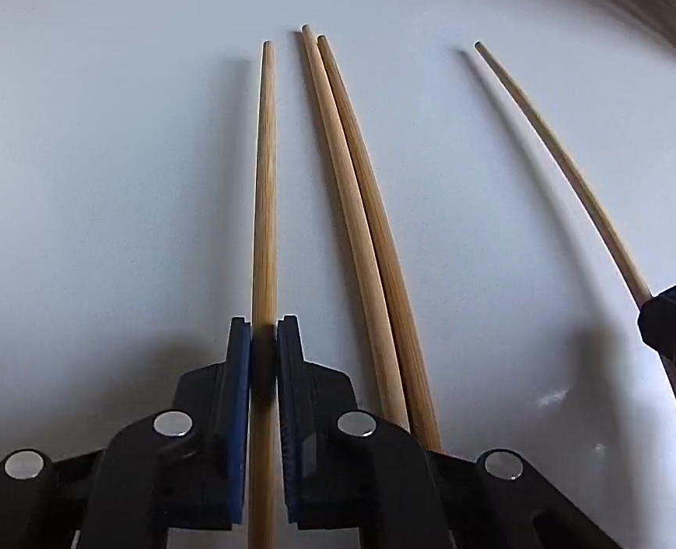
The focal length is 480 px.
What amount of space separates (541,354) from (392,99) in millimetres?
121

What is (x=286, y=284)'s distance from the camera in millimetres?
156

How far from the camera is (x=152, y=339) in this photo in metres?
0.141

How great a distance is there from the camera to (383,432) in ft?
0.273

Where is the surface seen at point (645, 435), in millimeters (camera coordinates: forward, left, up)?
(148, -119, -64)

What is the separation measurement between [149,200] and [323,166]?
0.066 meters

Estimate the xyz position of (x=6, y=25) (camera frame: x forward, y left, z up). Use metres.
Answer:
(0.193, 0.183, 0.137)

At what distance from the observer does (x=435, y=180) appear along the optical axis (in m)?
0.181

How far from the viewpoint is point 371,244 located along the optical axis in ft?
0.527

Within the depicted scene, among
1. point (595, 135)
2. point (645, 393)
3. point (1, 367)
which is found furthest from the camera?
point (595, 135)

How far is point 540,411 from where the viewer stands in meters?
0.148

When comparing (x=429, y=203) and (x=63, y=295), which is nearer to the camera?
(x=63, y=295)

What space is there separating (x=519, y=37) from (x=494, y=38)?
1.9cm

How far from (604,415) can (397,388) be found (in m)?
0.082

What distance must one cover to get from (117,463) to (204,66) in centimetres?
17.8

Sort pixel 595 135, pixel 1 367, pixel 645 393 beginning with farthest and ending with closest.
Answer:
1. pixel 595 135
2. pixel 645 393
3. pixel 1 367

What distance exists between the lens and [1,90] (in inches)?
6.84

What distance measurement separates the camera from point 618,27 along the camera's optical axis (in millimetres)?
261

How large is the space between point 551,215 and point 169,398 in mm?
158

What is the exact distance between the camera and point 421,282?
162 mm

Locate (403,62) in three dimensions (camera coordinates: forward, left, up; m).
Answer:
(0.208, -0.033, 0.098)

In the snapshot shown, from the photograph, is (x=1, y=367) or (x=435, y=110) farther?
(x=435, y=110)
